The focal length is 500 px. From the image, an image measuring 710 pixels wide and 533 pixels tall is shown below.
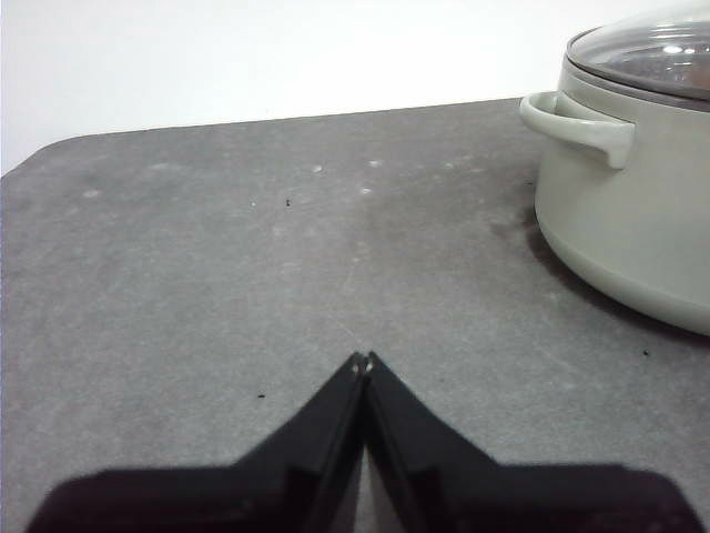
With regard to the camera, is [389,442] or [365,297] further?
[365,297]

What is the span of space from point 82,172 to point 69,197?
0.07 m

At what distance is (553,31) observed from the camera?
2.275ft

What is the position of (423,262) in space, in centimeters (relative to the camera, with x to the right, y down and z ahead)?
(4.6, -0.4, 38.6)

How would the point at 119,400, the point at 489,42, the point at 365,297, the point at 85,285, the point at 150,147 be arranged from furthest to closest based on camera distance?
the point at 489,42 > the point at 150,147 > the point at 85,285 > the point at 365,297 > the point at 119,400

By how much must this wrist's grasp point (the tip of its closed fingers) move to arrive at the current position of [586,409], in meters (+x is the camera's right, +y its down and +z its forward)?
(0.114, 0.044, 0.139)

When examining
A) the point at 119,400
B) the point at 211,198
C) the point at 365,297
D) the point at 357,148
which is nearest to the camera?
the point at 119,400

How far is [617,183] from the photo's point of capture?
0.903 ft

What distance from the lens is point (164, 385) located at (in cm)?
29.4

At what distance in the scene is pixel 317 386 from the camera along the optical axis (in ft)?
0.94

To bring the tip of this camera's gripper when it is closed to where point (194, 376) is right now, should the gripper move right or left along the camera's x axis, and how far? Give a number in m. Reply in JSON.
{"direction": "left", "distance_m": 0.101}

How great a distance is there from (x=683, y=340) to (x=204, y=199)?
42.0cm

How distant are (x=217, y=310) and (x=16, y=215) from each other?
295mm

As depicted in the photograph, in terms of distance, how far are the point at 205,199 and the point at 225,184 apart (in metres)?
0.04

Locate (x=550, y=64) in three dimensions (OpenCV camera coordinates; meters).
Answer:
(0.265, -0.287, 0.718)

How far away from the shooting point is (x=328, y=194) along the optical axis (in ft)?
1.64

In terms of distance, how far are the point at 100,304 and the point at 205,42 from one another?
43.6 centimetres

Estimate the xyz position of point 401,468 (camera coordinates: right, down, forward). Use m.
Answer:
(0.006, 0.031, 0.078)

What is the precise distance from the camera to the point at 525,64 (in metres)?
0.71

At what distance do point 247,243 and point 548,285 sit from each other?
241 millimetres

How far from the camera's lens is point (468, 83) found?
2.367 ft

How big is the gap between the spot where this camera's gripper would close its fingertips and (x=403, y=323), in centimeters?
20.7

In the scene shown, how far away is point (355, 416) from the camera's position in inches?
4.08

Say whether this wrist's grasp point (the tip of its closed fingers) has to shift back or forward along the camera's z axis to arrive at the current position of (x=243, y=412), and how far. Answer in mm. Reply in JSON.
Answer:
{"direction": "forward", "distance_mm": 151}

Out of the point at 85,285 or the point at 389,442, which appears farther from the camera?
the point at 85,285

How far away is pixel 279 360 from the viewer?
0.31 meters

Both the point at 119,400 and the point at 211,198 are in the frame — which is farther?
the point at 211,198
